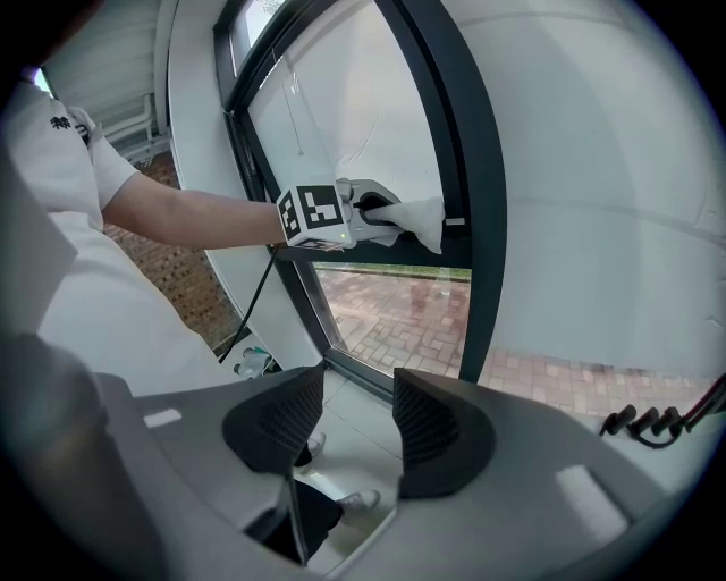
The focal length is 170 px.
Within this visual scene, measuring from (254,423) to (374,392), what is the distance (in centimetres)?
96.2

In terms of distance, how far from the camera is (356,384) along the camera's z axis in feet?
3.150

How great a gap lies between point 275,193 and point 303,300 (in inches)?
22.57

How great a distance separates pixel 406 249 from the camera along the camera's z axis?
34.7 cm

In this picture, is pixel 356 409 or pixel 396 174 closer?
pixel 396 174

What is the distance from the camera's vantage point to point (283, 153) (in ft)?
1.802

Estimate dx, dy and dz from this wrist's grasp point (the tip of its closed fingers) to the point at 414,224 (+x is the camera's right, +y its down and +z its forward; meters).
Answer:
(0.084, -0.145, 0.125)

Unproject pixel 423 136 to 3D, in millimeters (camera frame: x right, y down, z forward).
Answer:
(140, -337, 296)

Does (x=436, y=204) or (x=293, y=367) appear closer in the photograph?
(x=436, y=204)

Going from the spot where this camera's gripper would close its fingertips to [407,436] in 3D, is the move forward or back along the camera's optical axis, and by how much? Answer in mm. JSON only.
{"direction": "back", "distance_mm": 30}

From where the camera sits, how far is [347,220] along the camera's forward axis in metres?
0.218

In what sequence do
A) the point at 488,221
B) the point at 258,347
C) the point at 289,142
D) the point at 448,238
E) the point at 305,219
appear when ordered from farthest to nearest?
1. the point at 258,347
2. the point at 289,142
3. the point at 448,238
4. the point at 488,221
5. the point at 305,219

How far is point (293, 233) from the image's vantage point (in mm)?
183

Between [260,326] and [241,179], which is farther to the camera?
[260,326]

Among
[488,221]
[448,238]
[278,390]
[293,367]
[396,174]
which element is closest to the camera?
[278,390]

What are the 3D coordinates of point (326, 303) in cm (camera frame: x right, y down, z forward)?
(-21.3, 9.7, 102.4)

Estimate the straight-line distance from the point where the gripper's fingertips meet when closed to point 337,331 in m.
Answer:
1.067

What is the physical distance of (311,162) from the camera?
510mm

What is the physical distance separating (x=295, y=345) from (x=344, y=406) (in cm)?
46.0

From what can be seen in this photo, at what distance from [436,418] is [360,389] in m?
1.045

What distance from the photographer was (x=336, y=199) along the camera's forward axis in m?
0.187

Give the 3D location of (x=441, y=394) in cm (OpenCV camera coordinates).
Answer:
(3.4, 4.5, 6.1)

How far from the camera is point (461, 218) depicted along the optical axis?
247 millimetres

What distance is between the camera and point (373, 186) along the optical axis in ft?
0.801

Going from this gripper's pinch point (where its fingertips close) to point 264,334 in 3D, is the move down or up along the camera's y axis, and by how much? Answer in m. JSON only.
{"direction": "down", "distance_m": 0.194}

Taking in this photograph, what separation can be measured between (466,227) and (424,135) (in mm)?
243

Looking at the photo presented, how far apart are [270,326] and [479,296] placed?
0.917 metres
